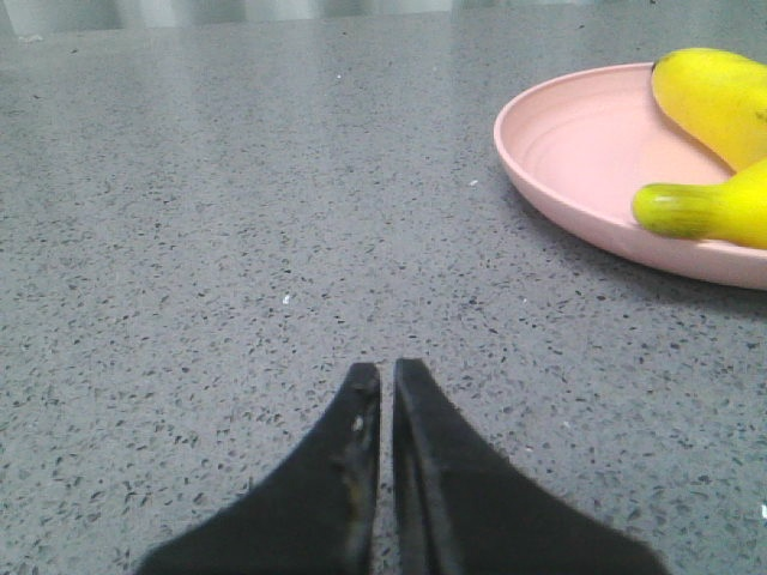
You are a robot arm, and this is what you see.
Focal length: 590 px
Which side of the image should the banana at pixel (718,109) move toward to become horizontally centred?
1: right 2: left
2
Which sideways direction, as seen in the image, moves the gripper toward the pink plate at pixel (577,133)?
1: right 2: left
1
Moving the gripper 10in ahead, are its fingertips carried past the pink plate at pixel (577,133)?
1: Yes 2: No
1
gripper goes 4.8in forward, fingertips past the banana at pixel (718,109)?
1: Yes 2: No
2
